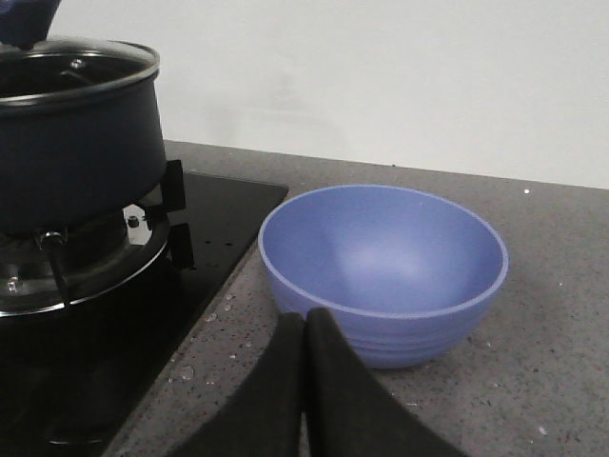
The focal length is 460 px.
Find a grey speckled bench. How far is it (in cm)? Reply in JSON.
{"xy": [552, 382], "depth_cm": 28.3}
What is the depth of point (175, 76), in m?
0.605
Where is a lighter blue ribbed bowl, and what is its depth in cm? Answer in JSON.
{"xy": [383, 269], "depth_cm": 34.9}
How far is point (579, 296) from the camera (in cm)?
35.6
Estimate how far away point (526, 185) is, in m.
0.526
